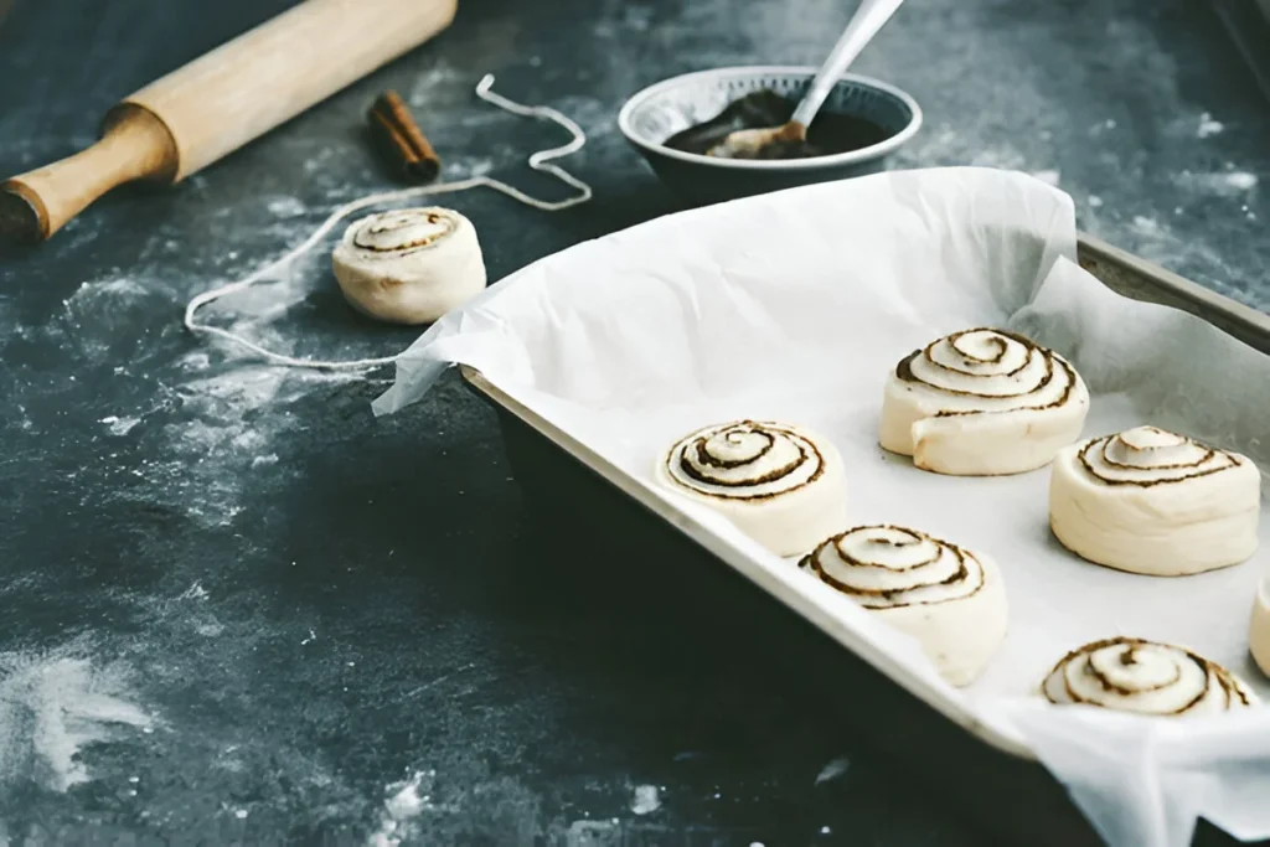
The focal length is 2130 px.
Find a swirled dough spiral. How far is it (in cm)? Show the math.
Location: (1146, 680)
Opposite edges: (1049, 672), (1255, 695)
Apparent size = √((1255 - 1049)² + (695 - 672)²) = 207 px
Physical size ≈ 6.5 cm
Depth = focal length × physical size / apparent size = 2130 × 6.5 / 207 = 66.9 cm
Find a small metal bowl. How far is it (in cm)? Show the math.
Location: (744, 172)
Opposite edges: (625, 135), (919, 122)
Apparent size = √((919 - 625)² + (135 - 122)²) = 294 px
Physical size ≈ 13.6 cm
Depth = focal length × physical size / apparent size = 2130 × 13.6 / 294 = 98.5 cm
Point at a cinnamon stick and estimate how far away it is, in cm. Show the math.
Location: (402, 139)
Opposite edges: (376, 98), (429, 181)
Apparent size = √((429 - 376)² + (181 - 98)²) = 98 px
Physical size ≈ 5.0 cm
Depth = focal length × physical size / apparent size = 2130 × 5.0 / 98 = 108.7 cm
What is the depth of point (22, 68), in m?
1.24
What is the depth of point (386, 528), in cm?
78.8
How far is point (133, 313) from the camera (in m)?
0.94
